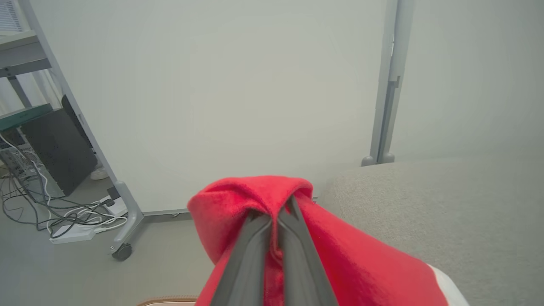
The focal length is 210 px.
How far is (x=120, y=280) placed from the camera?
69.8 cm

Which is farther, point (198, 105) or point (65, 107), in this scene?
point (65, 107)

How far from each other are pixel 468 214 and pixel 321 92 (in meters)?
0.493

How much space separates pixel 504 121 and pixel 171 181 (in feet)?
4.030

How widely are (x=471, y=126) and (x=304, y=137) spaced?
1.914ft

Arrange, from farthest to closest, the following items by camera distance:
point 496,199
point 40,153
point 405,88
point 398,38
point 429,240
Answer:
1. point 40,153
2. point 405,88
3. point 398,38
4. point 496,199
5. point 429,240

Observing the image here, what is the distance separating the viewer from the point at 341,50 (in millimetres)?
593

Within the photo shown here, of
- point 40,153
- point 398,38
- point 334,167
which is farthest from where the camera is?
point 40,153

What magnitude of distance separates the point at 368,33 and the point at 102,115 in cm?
86.7

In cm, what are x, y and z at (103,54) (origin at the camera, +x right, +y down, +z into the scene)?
(-49.6, -34.3, 58.5)

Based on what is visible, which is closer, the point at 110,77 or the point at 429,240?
the point at 429,240

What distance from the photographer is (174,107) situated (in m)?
0.668

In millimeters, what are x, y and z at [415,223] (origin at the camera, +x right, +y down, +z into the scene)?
(211, 78, 304)

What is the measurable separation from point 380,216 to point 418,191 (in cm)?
9.4

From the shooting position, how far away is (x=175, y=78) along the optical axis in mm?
623

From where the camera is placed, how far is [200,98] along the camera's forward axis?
0.655 meters

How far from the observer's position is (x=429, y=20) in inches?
21.69

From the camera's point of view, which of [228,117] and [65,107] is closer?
[228,117]

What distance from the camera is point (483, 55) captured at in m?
0.588

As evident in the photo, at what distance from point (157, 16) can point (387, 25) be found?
629 millimetres

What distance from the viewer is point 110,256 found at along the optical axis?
80.0cm

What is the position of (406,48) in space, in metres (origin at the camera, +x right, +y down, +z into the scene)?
(0.391, -0.357, 0.589)

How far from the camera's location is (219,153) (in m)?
0.752
